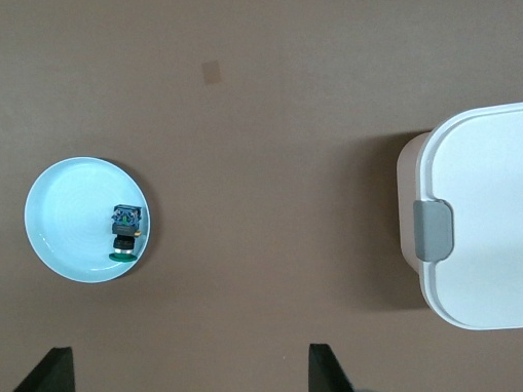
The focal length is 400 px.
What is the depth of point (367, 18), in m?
0.52
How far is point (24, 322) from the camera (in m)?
0.62
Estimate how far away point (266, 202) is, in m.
0.57
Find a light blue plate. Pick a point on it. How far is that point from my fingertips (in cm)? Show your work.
Where the fingertips would meet: at (194, 353), depth ≈ 16.4 cm
Light blue plate: at (73, 198), depth ≈ 58.3 cm
Ahead = object depth - fingertip depth = 58.3 - 16.4 = 41.9 cm
Right of the fingertips ≈ -20.3 cm
Down from the fingertips ≈ -6.8 cm
Total distance = √(ahead² + right² + down²) = √(41.9² + (-20.3)² + (-6.8)²) = 47.1 cm
